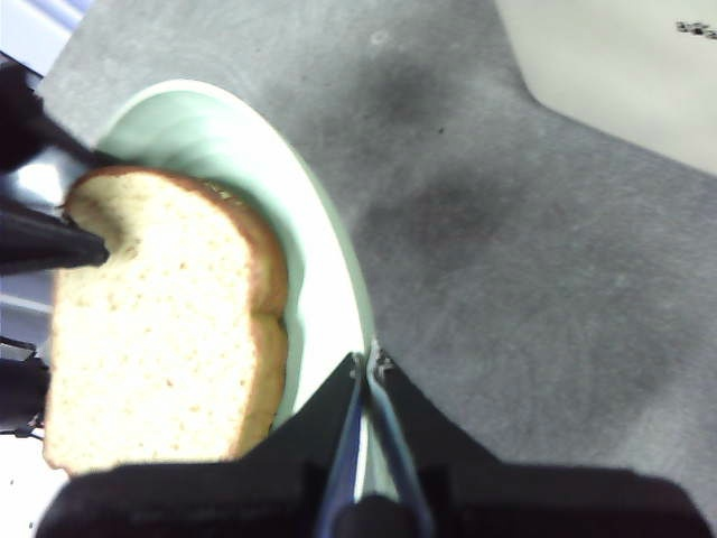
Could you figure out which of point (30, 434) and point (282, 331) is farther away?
point (30, 434)

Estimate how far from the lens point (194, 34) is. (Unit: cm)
51.9

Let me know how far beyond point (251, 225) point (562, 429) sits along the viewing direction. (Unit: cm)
9.0

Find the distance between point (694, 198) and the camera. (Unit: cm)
26.3

